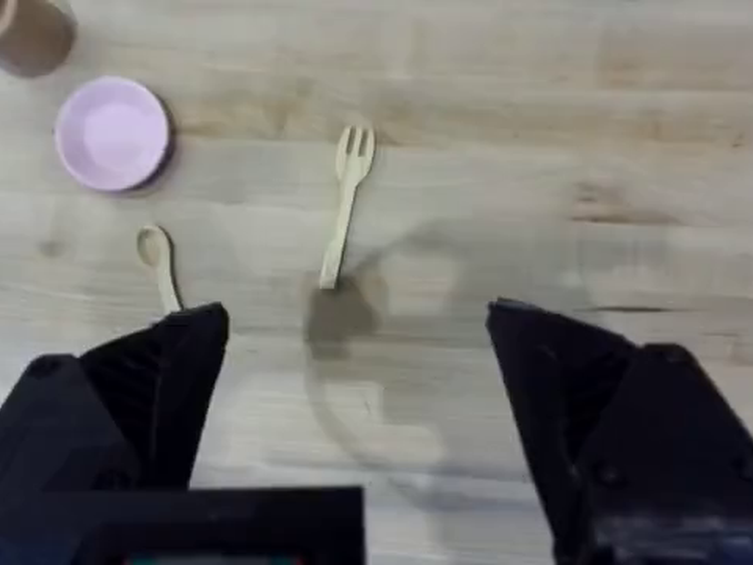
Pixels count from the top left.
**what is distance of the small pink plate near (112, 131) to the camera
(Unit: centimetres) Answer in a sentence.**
From the lens, the small pink plate near (112, 131) is about 40.1 cm away.

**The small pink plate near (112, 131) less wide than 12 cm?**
Yep.

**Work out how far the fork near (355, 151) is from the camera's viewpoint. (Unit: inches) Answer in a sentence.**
The fork near (355, 151) is at a depth of 15.6 in.

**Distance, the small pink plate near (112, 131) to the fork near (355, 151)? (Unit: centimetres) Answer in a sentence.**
The actual distance between the small pink plate near (112, 131) and the fork near (355, 151) is close to 17.1 cm.

